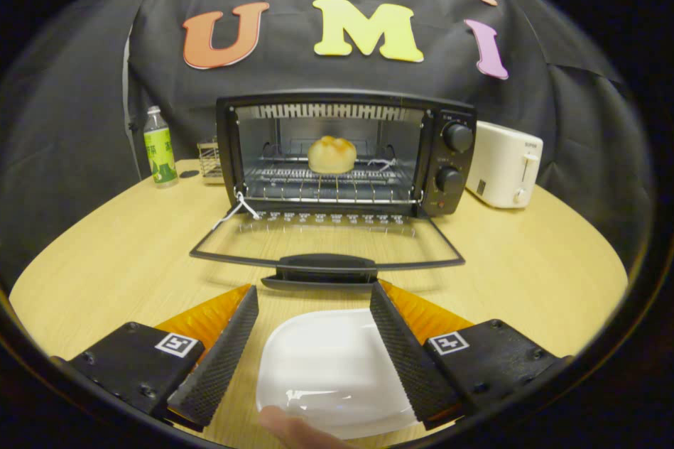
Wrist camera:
What's the grasp width for the golden bread roll? Tell me briefly.
Answer:
About 2.4 inches, judging by the image.
Along the viewing direction, how far away is the white toaster? Tell me briefly.
Answer:
It's about 11.7 inches away.
Looking at this photo, what's the depth of the empty white plate? Tell me briefly.
Answer:
Roughly 5.0 inches.
Farther one, the black toaster oven or the green-labelled bottle? Tell me briefly.
Answer:
That would be the green-labelled bottle.
Estimate the distance from the camera to the golden bread roll. Tell me briefly.
Answer:
Looks like 11.0 inches.
